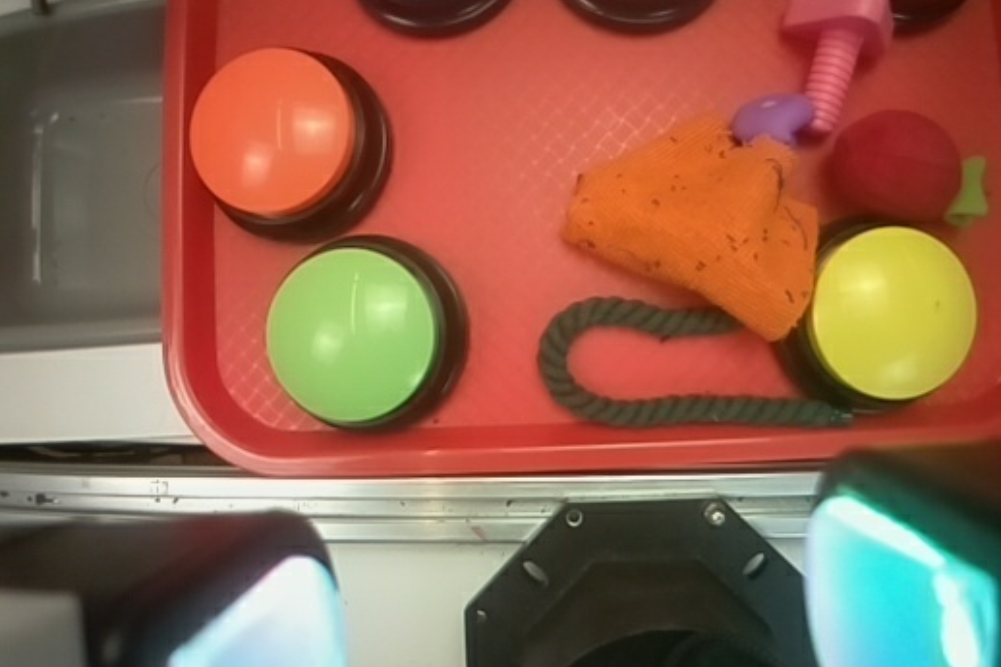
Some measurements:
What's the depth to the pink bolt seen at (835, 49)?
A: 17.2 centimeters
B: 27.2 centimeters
B
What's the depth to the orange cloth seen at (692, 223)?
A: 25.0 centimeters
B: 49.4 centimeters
A
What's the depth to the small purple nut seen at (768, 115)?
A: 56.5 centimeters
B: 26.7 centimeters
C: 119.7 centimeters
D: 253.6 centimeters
B
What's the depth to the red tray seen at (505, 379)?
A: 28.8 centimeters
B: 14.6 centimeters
A
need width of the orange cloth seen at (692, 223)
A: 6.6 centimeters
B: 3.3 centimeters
A
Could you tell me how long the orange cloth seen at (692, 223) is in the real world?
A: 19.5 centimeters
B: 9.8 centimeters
B
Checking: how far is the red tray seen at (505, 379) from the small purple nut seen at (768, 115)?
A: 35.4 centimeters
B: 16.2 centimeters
B
